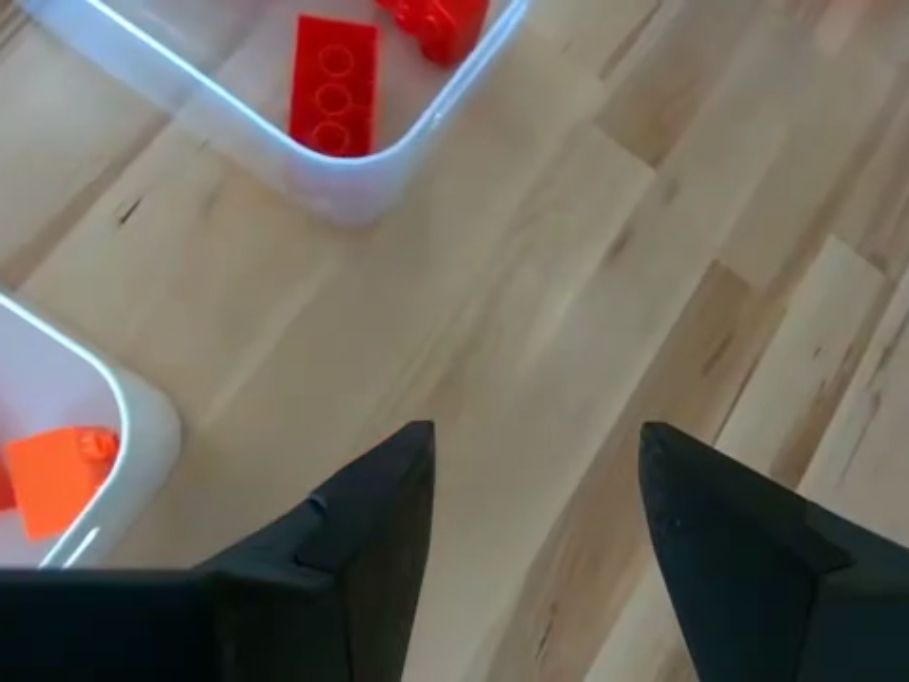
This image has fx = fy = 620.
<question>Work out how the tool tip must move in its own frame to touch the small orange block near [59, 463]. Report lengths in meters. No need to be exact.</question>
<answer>Left 0.14 metres; down 0.04 metres; forward 0.07 metres</answer>
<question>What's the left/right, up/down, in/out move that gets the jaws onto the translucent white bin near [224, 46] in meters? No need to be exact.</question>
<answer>Left 0.12 metres; up 0.09 metres; forward 0.18 metres</answer>
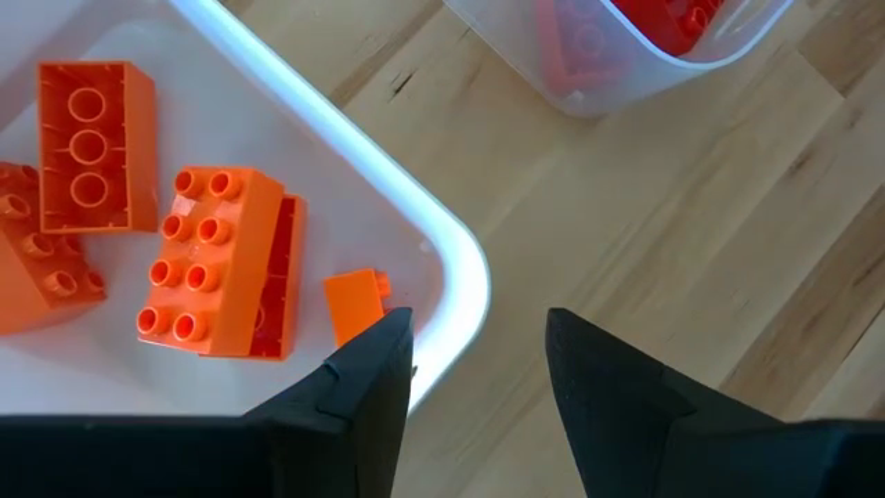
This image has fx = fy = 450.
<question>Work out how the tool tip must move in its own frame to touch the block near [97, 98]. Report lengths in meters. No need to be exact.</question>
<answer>Left 0.14 metres; up 0.05 metres; forward 0.08 metres</answer>
